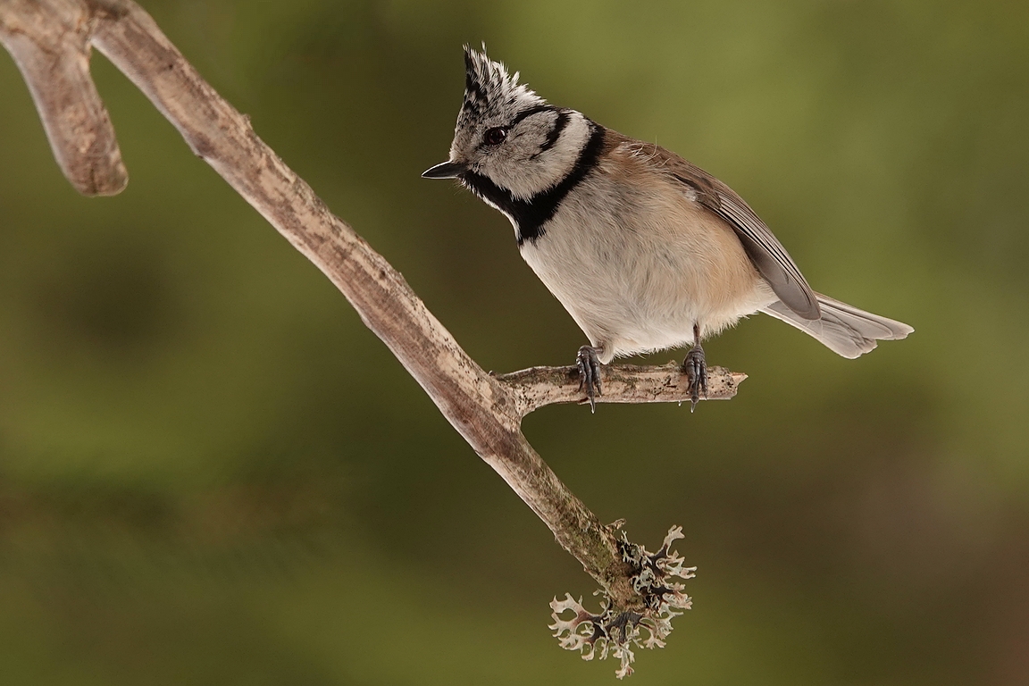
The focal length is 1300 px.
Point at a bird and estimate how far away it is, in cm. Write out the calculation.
Pixel: (631, 233)
Edges: (459, 122), (854, 357)
Span in pixels = √((854 - 459)² + (357 - 122)²) = 460 px
Actual span ≈ 10.1 cm
Depth = focal length · actual span / span in pixels = 1300 · 10.1 / 460 = 28.5 cm
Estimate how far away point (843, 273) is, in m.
0.34
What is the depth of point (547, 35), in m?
0.32
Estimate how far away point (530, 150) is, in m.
0.28
